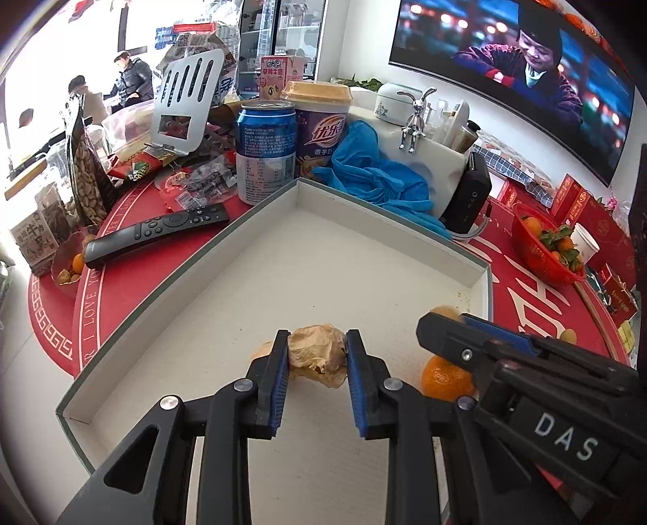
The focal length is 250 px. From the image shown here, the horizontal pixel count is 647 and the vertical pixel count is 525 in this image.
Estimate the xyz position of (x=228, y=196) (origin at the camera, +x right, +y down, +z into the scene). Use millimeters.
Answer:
(-104, -93, 266)

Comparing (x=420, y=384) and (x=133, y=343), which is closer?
(x=133, y=343)

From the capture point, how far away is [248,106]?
0.193 meters

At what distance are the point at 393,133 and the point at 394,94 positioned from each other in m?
0.049

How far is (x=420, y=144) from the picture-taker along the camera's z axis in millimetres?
234

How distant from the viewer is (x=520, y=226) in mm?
255

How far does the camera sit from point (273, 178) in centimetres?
23.3

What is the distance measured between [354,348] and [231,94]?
1.489ft

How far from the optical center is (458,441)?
52mm

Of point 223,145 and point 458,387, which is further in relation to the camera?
point 223,145

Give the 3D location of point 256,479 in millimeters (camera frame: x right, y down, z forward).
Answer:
(-33, 110, 98)

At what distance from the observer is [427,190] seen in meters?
0.256

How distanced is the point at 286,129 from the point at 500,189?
156.8 centimetres

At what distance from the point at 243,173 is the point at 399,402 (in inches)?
9.45

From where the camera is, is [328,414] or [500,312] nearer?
[328,414]

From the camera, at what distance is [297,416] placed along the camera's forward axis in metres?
0.127

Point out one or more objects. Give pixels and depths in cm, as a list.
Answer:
- papery husked fruit [318,355]: 10.0 cm
- white tray [364,210]: 22.5 cm
- remote [156,232]: 19.5 cm
- orange [445,376]: 12.3 cm

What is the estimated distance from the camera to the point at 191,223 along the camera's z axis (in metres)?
0.212
